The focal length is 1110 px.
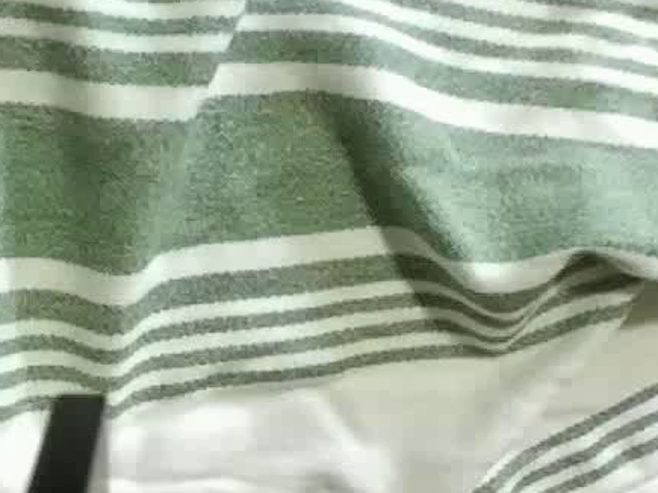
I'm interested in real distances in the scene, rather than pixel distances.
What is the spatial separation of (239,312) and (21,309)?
0.283ft

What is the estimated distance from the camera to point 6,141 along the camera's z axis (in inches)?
15.33

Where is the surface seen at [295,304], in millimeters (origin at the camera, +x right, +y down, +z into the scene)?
(-14, 24, 445)

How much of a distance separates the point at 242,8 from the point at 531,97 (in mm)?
125

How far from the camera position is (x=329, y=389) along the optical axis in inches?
17.98

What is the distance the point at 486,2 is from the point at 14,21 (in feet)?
0.597

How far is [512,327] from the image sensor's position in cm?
46.1

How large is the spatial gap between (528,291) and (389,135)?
85 mm

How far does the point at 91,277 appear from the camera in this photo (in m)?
0.403

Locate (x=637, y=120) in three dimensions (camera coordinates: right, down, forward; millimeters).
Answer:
(123, -50, 473)

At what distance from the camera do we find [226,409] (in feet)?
1.456

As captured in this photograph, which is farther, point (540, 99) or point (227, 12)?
point (540, 99)

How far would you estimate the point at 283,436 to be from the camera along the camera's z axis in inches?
17.76

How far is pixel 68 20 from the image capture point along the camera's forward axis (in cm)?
38.7

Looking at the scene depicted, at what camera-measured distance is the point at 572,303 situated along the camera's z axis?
47.1 centimetres

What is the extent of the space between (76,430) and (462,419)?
34.2 cm

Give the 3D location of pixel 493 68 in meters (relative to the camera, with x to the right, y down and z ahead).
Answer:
(0.063, -0.069, 0.451)

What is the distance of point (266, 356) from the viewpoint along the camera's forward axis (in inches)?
17.42

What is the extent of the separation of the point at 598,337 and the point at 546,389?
0.031 meters

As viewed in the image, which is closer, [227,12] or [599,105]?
[227,12]

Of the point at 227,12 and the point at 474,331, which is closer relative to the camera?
the point at 227,12
